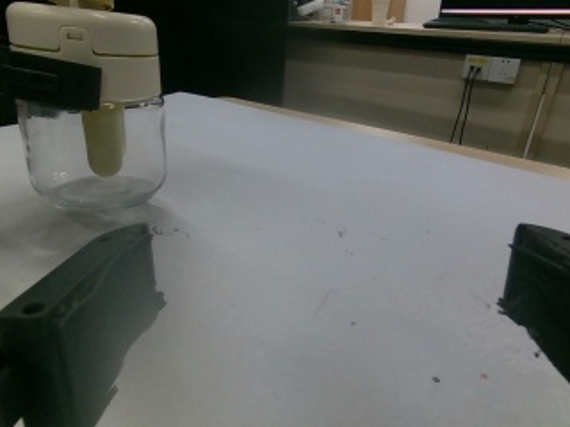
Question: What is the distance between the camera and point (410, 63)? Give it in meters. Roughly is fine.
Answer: 1.43 meters

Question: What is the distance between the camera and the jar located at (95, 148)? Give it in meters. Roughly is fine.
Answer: 0.23 meters

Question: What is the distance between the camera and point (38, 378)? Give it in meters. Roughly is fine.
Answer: 0.06 meters

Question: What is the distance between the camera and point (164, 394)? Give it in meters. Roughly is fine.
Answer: 0.16 meters

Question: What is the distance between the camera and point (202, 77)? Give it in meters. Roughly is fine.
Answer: 1.12 meters

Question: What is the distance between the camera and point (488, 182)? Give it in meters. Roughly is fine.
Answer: 0.36 meters

